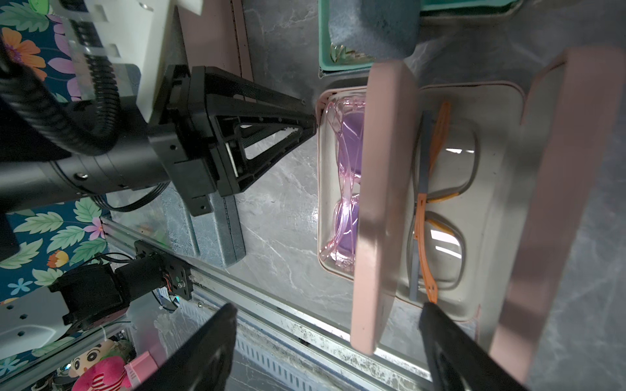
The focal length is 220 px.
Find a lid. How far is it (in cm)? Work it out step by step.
Pixel: (390, 129)
Opposite edges: (374, 350), (395, 61)
Apparent size = sqrt((395 - 374)**2 + (350 - 61)**2) = 290 px
Actual size ~ 14.9 cm
Depth = focal length * actual size / apparent size = 220 * 14.9 / 290 = 11.3 cm
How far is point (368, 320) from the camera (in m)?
0.127
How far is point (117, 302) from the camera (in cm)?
37.5
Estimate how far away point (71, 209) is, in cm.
55.4
